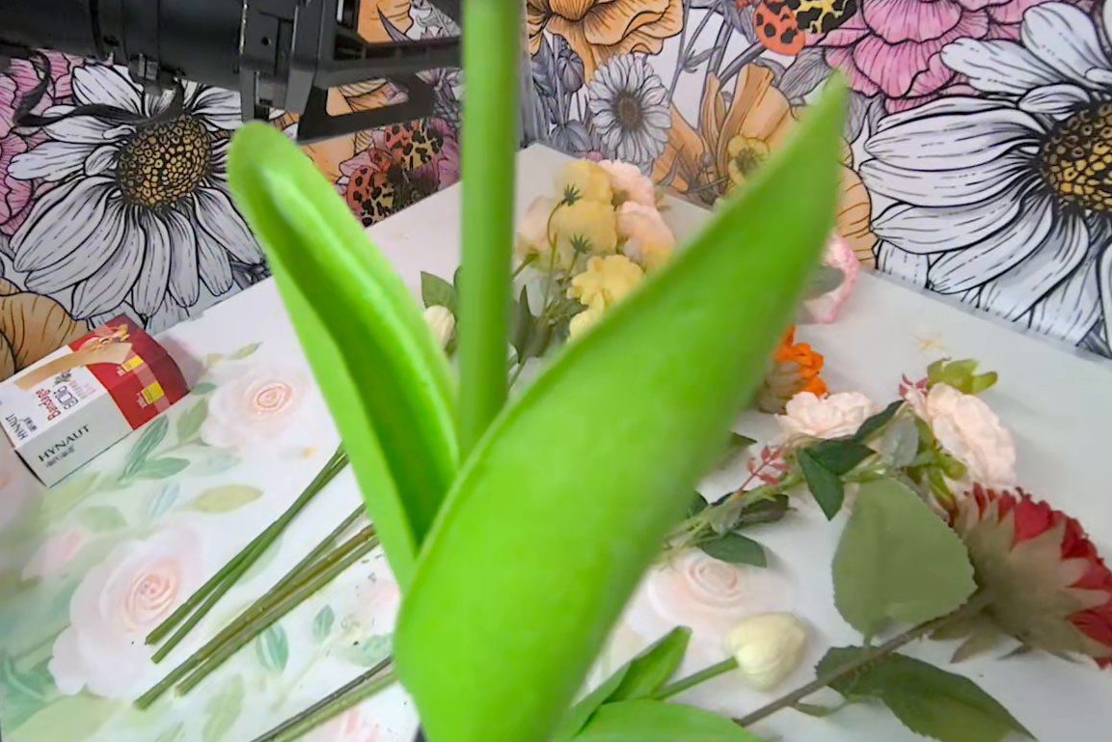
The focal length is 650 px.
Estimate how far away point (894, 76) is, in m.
0.517
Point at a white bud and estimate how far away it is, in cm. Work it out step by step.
Pixel: (766, 642)
Edge pixels: (739, 667), (801, 623)
Size in the image = √((801 − 739)² + (667 − 623)²) = 76 px
True size ≈ 4.1 cm
Distance = focal length × true size ÷ size in the image = 650 × 4.1 ÷ 76 = 35.1 cm
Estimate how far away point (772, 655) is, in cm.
33.0
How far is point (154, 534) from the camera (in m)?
0.466
